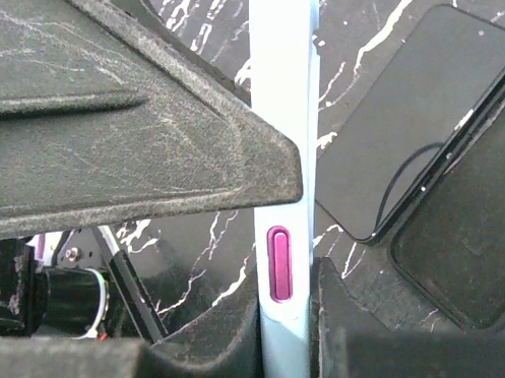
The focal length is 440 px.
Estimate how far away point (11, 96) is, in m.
0.082
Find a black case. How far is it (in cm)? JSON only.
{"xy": [503, 214], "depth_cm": 22.5}
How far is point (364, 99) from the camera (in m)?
0.292
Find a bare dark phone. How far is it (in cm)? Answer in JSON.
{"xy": [457, 55], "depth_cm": 25.6}
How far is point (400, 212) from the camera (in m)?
0.260
